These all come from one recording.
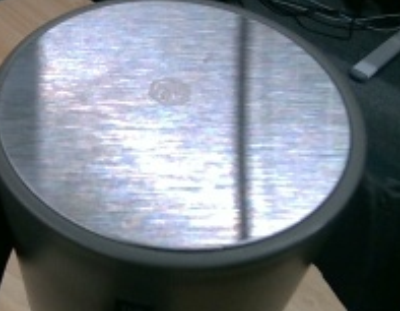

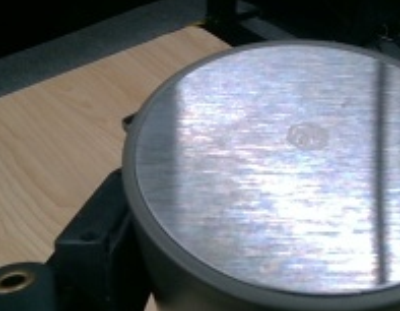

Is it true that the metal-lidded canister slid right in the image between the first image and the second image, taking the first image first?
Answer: yes
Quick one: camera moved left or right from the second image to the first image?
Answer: right
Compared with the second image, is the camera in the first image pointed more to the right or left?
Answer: right
